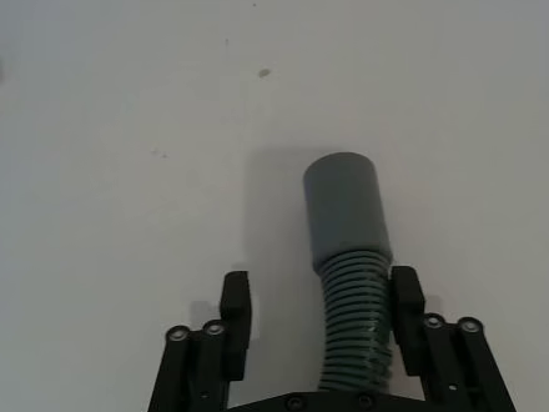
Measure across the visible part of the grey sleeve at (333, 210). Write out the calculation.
Actual size ≈ 2.6 cm
Edges: (307, 214), (381, 204)
Size in pixels = √((381 - 307)² + (214 - 204)²) = 75 px
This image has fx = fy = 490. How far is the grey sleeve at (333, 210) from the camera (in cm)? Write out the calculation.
Distance = focal length × actual size / size in pixels = 490 × 2.6 / 75 = 17.0 cm
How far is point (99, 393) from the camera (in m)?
0.161
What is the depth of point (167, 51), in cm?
21.9
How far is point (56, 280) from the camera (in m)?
0.178
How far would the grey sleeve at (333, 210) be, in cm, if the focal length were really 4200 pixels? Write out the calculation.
Distance = focal length × actual size / size in pixels = 4200 × 2.6 / 75 = 145.6 cm
